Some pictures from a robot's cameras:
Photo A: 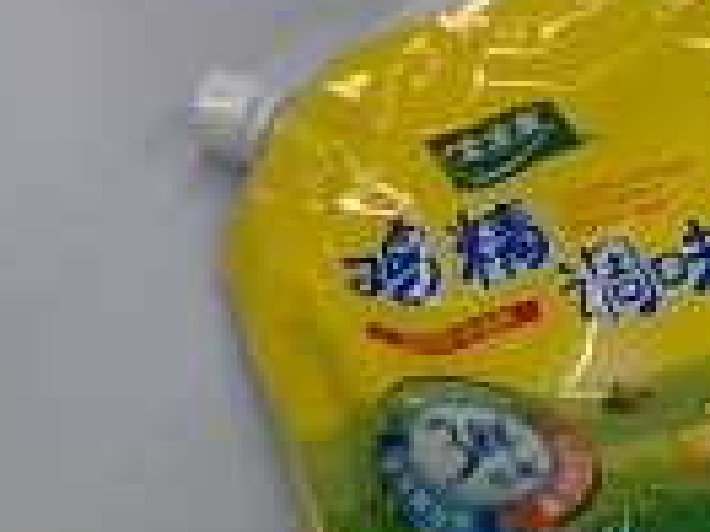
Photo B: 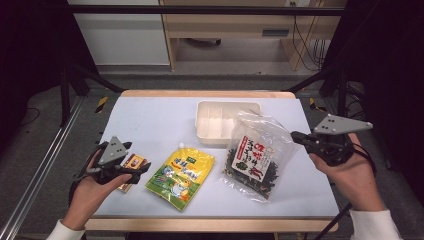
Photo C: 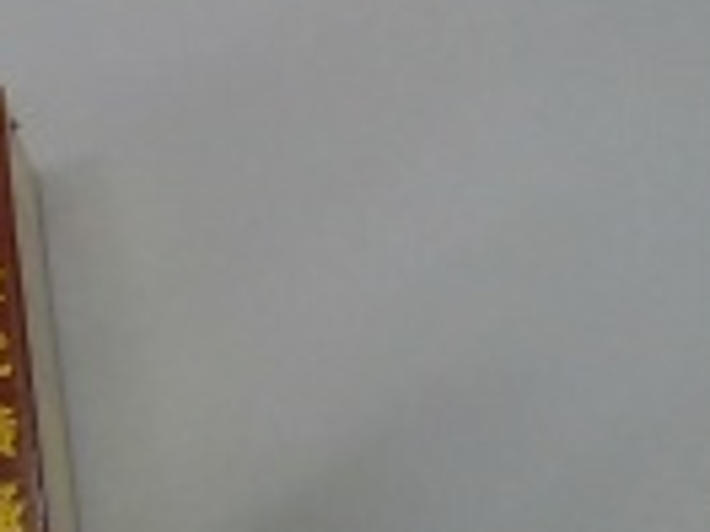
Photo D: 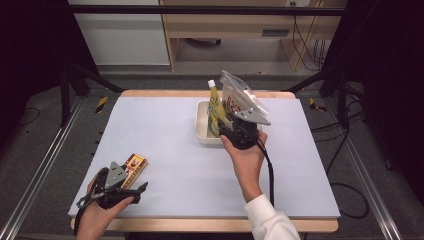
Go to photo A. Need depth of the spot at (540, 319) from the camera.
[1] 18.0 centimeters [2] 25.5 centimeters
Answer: [2] 25.5 centimeters
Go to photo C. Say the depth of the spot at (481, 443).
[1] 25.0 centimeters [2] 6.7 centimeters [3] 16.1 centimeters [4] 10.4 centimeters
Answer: [3] 16.1 centimeters
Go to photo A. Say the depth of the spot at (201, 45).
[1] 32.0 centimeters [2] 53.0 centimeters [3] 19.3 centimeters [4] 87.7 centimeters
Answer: [1] 32.0 centimeters
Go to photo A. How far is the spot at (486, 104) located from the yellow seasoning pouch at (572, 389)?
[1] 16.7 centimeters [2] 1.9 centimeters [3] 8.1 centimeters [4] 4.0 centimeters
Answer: [3] 8.1 centimeters
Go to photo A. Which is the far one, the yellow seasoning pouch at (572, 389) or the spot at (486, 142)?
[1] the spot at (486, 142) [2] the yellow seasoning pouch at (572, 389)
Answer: [1] the spot at (486, 142)
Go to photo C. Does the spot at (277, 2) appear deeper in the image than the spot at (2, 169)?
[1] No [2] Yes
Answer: [2] Yes
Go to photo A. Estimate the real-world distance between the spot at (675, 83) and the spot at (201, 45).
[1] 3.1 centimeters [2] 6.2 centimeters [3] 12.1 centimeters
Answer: [3] 12.1 centimeters
